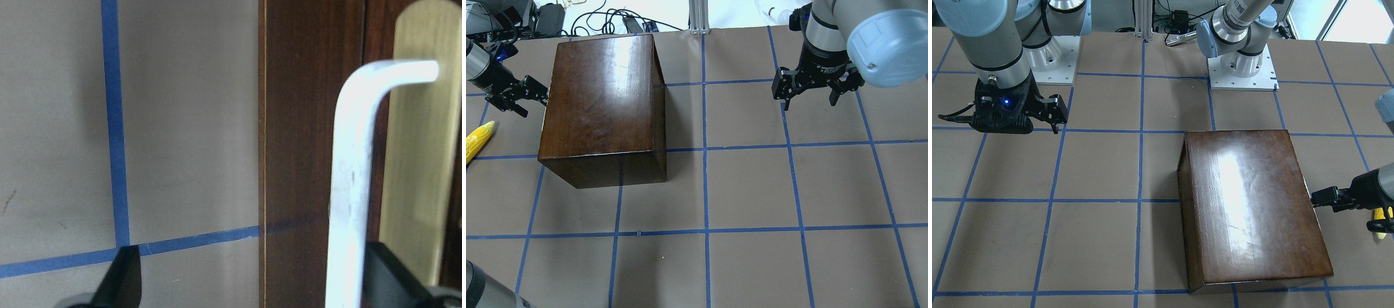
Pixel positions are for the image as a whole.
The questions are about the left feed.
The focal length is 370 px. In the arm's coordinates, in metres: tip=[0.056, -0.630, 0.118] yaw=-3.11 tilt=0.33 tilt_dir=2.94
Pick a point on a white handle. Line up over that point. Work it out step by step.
White handle: pixel (353, 191)
Spot straight below the gripper: (185, 168)
Gap right in the image ≈ 0.024 m
Gap up in the image ≈ 0.037 m (measured in the arm's xy plane; from this camera angle, the point appears below the landing spot)
Image right, in the arm's axes = (cos(yaw), sin(yaw)) = (cos(-3.11), sin(-3.11)) = (-1.000, -0.032)
Image up, in the arm's axes = (-sin(yaw), cos(yaw)) = (0.032, -1.000)
Move = gap right × image right + gap up × image up = 0.024 × (-1.000, -0.032) + 0.037 × (0.032, -1.000) = (-0.023, -0.038) m
Goal = tip + move = (0.056, -0.630) + (-0.023, -0.038) = (0.033, -0.668) m
Length of the move = √((-0.023)² + (-0.038)²) = 0.044 m
Lined up already (within 0.02 m)? 0.044 ≥ 0.02, so no
